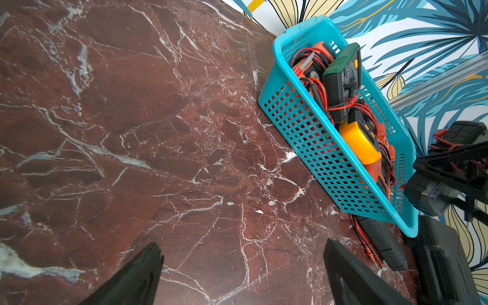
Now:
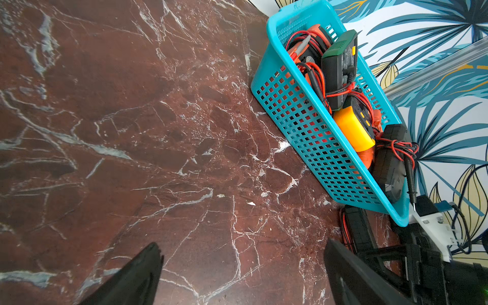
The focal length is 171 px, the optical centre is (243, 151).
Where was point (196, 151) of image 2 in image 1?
[208, 161]
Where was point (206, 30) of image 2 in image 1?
[217, 50]
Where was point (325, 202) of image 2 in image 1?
[333, 212]
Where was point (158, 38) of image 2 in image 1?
[175, 59]
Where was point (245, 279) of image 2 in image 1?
[253, 286]
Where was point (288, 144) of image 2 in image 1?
[295, 154]
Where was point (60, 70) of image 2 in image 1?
[93, 90]
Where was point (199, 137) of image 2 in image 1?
[210, 148]
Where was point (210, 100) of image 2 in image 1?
[220, 114]
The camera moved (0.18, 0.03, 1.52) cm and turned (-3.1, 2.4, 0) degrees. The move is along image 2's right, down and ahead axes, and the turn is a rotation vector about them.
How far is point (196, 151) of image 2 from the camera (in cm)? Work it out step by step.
Same point in image 1: (208, 161)
Lens distortion: small
Corrected for the turn = (208, 161) rotated by (3.1, -2.4, 0) degrees = (201, 152)
Shift in x = 201 - 196 = 5 px, too small to triangulate
Estimated depth ≈ 22.5 cm
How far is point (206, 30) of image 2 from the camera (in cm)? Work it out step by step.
Same point in image 1: (217, 50)
Lens distortion: small, but non-square pixels can throw off triangulation
Estimated depth ≈ 29.2 cm
